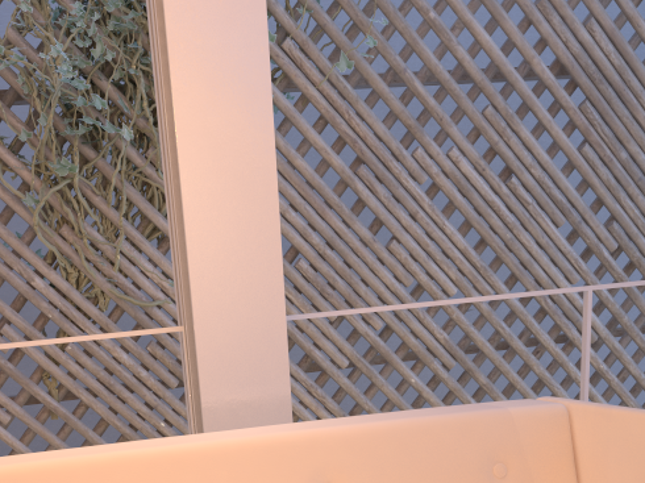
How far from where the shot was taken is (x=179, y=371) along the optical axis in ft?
11.1

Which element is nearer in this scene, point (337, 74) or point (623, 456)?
point (623, 456)

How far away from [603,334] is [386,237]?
134 centimetres

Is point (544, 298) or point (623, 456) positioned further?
point (544, 298)

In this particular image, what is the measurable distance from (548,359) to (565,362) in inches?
54.0

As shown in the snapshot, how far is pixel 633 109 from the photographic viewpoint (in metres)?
4.01

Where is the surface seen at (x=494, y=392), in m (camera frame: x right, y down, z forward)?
(0.57, 0.46, 3.79)

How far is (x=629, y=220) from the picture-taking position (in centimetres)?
400

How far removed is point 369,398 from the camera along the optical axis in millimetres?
3689

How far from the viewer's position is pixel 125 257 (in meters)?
3.39

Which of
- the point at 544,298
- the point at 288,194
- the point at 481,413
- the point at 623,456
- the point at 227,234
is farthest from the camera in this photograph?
the point at 544,298

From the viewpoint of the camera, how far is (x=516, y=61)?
524cm

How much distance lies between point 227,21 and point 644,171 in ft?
8.11

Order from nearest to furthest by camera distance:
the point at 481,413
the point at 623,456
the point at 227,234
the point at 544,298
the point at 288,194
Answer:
the point at 623,456 → the point at 481,413 → the point at 227,234 → the point at 288,194 → the point at 544,298

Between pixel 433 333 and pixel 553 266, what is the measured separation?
46 centimetres

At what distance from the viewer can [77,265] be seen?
3.32 meters

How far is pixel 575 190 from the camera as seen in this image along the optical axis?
13.1 ft

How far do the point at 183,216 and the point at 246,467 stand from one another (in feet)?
1.65

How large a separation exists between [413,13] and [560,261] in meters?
1.57

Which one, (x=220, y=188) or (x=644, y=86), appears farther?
(x=644, y=86)

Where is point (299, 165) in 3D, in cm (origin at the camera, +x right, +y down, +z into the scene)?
(-7, -20, 358)

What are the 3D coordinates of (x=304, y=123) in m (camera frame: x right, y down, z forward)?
(-0.06, -0.31, 3.59)

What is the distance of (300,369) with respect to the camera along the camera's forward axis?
3.55 metres
